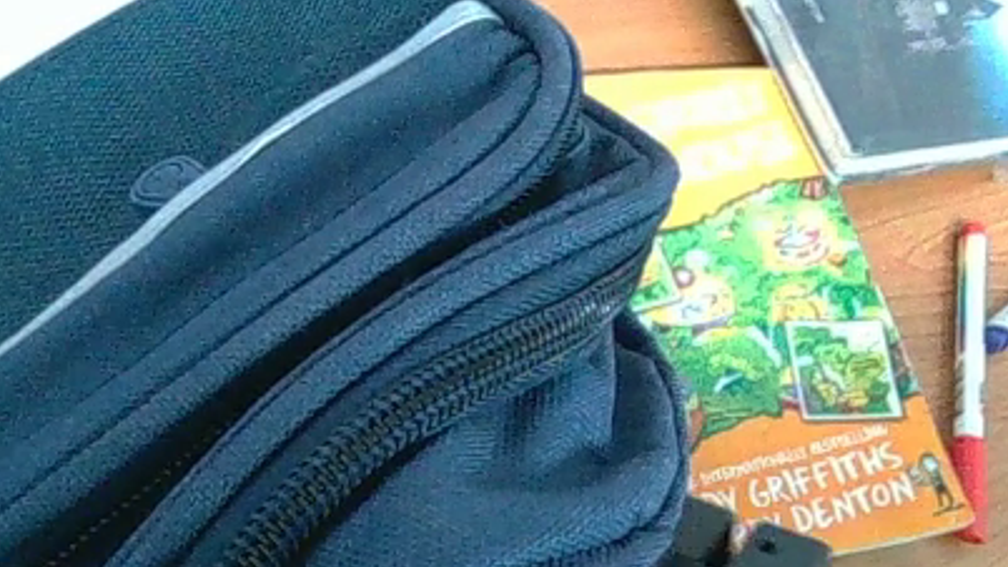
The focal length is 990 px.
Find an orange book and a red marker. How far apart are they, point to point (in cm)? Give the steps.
Orange book: at (818, 440), depth ≈ 35.1 cm
Red marker: at (969, 452), depth ≈ 38.0 cm
Gap in the image plane ≈ 7.3 cm
Depth gap = 38.0 − 35.1 = 2.9 cm
Distance = √(gap in the image plane² + depth gap²) = √(7.3² + 2.9²) = 7.9 cm
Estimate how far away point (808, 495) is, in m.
0.34
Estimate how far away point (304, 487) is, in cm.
10.6
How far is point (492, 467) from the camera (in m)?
0.11
